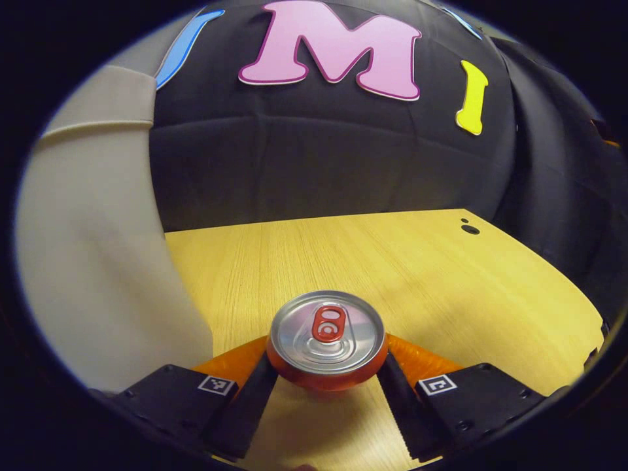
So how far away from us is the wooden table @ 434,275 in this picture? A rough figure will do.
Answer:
12 inches
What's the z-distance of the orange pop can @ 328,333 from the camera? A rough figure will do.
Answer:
4 inches
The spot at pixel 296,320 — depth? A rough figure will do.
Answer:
4 inches
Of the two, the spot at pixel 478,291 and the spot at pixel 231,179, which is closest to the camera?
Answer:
the spot at pixel 478,291
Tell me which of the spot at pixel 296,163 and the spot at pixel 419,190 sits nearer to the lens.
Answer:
the spot at pixel 296,163
